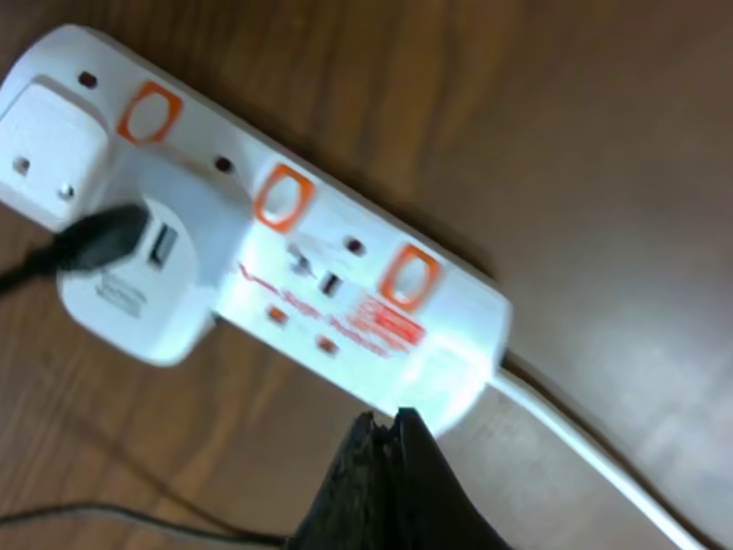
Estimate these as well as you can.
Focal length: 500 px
**Question:** Guess how far the charger plug @ 103,246 is from the lens. [cm] Reply in plain English.
**Answer:** Estimated at 13.5 centimeters.

**Question:** is the socket @ 271,260 behind the point at 478,423 depth-wise
(Y/N)
**Answer:** N.

**Question:** how far away is the point at 478,423 from the charger plug @ 103,246
[cm] Reply in plain English.
**Answer:** ~16.6 centimeters

**Question:** For this image, determine the depth of the point at 80,478. [cm] Reply in plain English.
**Answer:** Depth: 26.1 centimeters.

**Question:** How far does the point at 335,391 lie from the point of view of this shot? [cm] Reply in plain English.
**Answer:** Close to 22.5 centimeters.

**Question:** How much distance separates the camera from the point at 164,165? [cm] Reply in plain English.
**Answer:** Approximately 14.9 centimeters.

**Question:** How far is the point at 704,336 from me, looking through this camera? [cm] Reply in plain English.
**Answer:** Around 19.6 centimeters.

